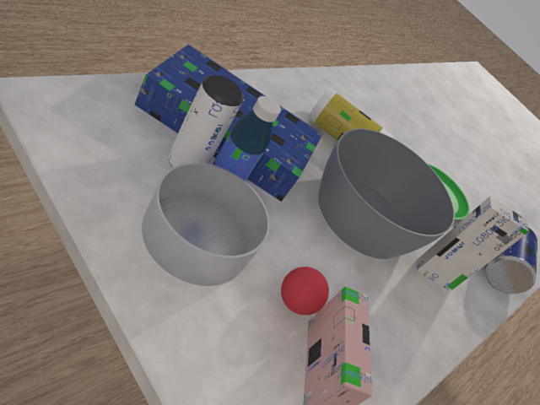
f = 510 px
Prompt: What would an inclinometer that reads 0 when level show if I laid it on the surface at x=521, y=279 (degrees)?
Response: 90

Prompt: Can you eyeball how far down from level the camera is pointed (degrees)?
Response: 40

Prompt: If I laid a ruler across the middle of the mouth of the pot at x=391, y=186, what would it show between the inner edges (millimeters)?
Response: 200

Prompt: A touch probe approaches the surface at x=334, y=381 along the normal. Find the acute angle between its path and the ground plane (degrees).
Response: 0

